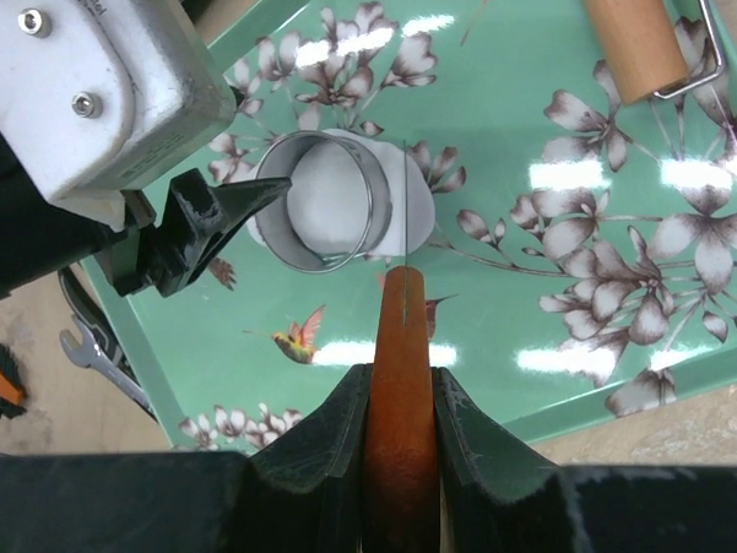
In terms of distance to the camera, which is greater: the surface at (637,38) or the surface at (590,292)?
The surface at (590,292), by depth.
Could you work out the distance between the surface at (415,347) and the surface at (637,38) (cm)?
About 19 centimeters apart.
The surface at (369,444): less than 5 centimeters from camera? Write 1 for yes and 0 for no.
0
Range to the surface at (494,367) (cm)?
Estimated at 32 centimeters.
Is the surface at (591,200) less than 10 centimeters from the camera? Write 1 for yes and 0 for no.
0
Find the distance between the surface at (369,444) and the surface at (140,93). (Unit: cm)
approx 9 centimeters
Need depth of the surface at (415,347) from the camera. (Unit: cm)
The camera is 13 centimeters from the surface at (415,347).
